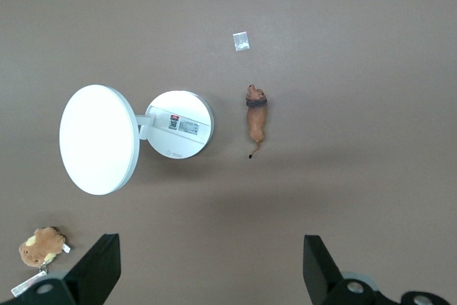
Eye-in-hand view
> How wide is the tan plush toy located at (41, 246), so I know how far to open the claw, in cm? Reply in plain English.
The true width of the tan plush toy located at (41, 246) is 5.8 cm.
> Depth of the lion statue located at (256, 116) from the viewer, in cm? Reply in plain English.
The lion statue located at (256, 116) has a depth from the camera of 50.1 cm.
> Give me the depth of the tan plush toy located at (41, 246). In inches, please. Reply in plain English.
The tan plush toy located at (41, 246) sits 22.8 in from the camera.
